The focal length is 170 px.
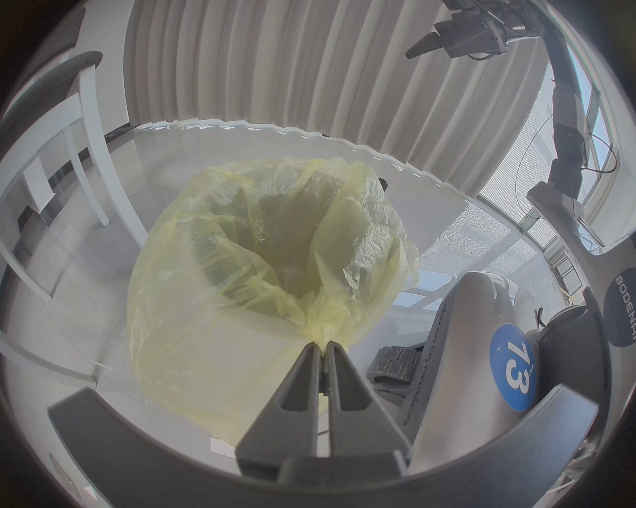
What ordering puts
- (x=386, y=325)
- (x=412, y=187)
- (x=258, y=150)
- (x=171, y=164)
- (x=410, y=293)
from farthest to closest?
(x=412, y=187)
(x=258, y=150)
(x=171, y=164)
(x=410, y=293)
(x=386, y=325)

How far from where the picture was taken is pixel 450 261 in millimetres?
588

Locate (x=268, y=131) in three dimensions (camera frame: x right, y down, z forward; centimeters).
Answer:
(-33.7, -84.7, 100.1)

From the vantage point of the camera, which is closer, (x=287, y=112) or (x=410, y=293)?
(x=410, y=293)

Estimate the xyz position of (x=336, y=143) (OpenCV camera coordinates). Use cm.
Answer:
(14.1, -79.5, 109.4)

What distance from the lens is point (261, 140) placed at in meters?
0.88

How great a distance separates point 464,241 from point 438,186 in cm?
65.1

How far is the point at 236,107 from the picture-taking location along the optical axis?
94.2 cm

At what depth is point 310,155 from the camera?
848 mm

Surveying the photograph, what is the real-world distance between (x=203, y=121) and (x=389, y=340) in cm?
175.5

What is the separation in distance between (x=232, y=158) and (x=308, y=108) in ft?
2.26

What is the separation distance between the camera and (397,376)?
210 millimetres

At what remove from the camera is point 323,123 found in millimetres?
1048

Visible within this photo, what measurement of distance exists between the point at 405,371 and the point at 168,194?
80.4cm

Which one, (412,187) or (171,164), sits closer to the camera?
(171,164)

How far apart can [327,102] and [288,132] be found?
346 millimetres

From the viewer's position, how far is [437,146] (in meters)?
0.96

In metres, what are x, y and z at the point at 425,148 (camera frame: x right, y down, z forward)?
(0.794, -0.778, 1.002)

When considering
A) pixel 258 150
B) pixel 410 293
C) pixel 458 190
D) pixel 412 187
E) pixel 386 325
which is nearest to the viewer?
pixel 386 325

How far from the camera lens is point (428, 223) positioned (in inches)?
28.22

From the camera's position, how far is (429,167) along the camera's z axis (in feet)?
3.62

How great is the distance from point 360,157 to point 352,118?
1.042 ft

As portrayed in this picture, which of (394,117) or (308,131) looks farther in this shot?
(308,131)
